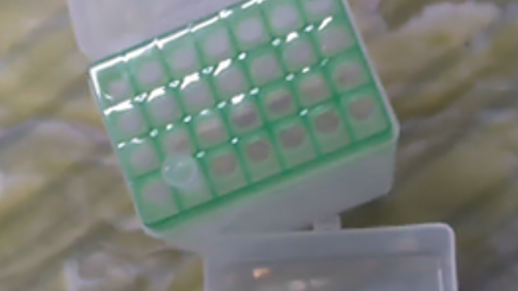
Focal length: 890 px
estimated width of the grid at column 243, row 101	8 cm
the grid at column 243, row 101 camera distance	41 cm
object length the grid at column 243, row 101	12 cm
